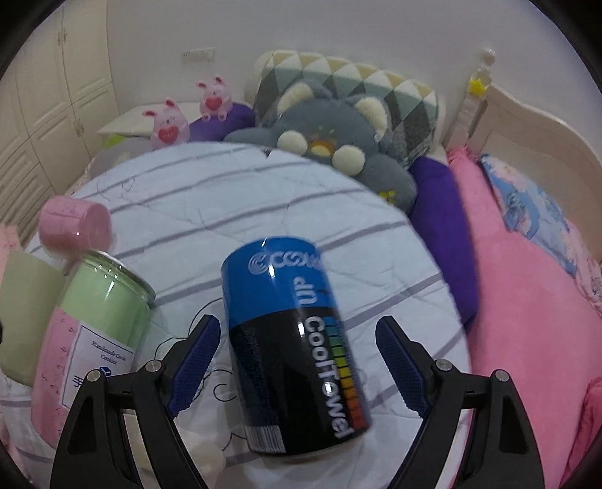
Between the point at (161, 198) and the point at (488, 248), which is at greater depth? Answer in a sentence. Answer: Depth comparison of the point at (161, 198) and the point at (488, 248): the farther is the point at (488, 248).
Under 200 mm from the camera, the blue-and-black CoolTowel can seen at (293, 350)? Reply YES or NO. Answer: YES.
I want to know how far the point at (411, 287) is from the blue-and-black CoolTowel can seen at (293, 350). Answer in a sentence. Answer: The straight-line distance between the point at (411, 287) and the blue-and-black CoolTowel can seen at (293, 350) is 136 mm.
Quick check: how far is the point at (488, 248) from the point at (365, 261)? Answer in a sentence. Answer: The Euclidean distance from the point at (488, 248) to the point at (365, 261) measures 498 mm.
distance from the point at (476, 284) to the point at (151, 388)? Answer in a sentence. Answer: As the crow flies, the point at (476, 284) to the point at (151, 388) is 557 mm.
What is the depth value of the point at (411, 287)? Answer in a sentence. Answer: The scene depth at the point at (411, 287) is 182 mm.
